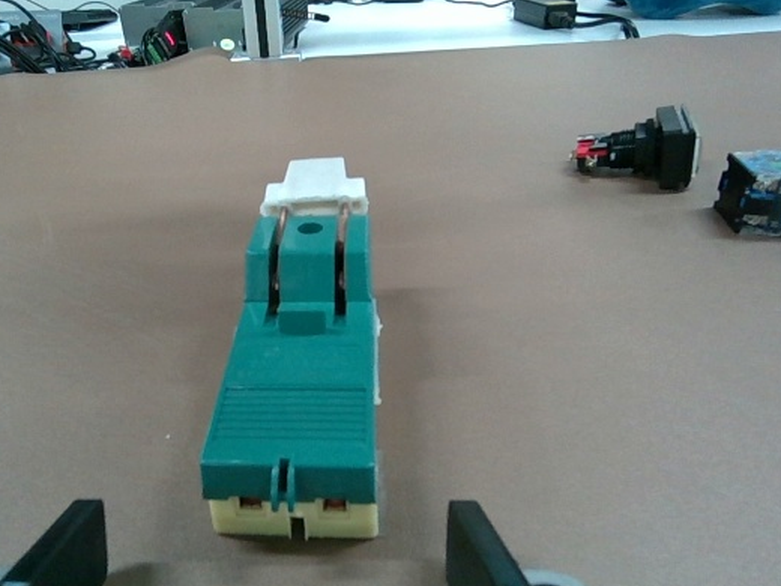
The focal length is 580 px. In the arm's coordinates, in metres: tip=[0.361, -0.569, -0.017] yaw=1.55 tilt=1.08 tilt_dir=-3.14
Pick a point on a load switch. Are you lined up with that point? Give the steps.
Load switch: pixel (301, 383)
Where the gripper would land if it went straight down: (276, 534)
Offset right in the image ≈ 0.010 m
Offset up in the image ≈ 0.020 m
Image right, in the arm's axes = (cos(yaw), sin(yaw)) = (cos(1.55), sin(1.55)) = (0.021, 1.000)
Image up, in the arm's axes = (-sin(yaw), cos(yaw)) = (-1.000, 0.021)
Move = offset right × image right + offset up × image up = 0.010 × (0.021, 1.000) + 0.020 × (-1.000, 0.021) = (-0.020, 0.010) m
Goal = tip + move = (0.361, -0.569) + (-0.020, 0.010) = (0.341, -0.559) m
Distance to move = √((-0.020)² + 0.010²) = 0.022 m
Lined up (within 0.02 m)? 0.022 ≥ 0.02, so no
